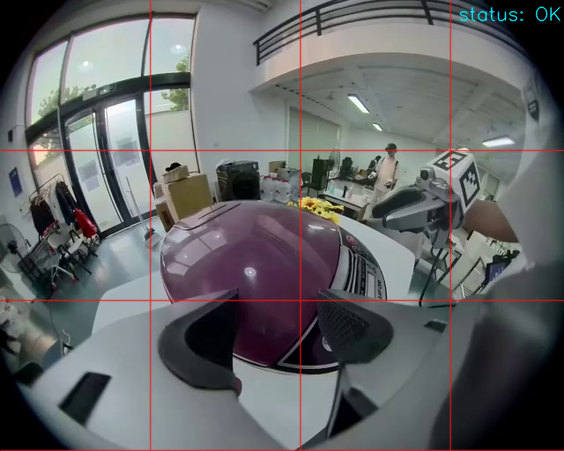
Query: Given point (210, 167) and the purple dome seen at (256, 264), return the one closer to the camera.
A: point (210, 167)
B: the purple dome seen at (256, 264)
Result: B
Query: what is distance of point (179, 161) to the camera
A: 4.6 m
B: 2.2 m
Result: B
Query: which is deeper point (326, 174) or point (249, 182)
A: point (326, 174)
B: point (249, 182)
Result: A
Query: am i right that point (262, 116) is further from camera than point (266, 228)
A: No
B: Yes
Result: B
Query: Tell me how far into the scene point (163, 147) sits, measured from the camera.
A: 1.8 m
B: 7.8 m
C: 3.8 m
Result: A
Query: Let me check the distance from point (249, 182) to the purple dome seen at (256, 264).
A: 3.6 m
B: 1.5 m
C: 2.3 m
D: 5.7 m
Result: C
